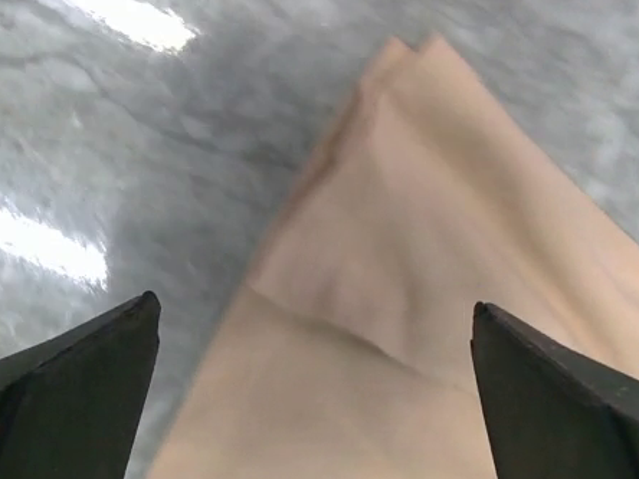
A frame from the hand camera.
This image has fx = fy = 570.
lateral delta fingertips to the tan cloth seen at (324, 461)
Answer:
0.001 m to the right
Camera-to-tan cloth range?
Answer:
around 0.230 m
